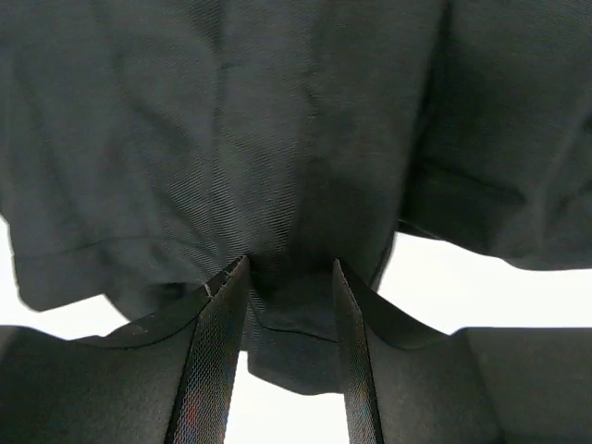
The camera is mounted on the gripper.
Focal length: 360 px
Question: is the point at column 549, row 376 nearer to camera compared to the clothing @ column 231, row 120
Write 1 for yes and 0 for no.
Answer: 1

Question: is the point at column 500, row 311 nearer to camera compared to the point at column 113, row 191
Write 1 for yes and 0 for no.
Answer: 0

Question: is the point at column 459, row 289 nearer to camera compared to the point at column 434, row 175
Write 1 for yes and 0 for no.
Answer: 0

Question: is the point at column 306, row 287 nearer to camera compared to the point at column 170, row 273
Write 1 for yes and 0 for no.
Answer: 1

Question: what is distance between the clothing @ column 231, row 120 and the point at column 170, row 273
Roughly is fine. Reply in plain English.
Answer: Looks like 100 mm.

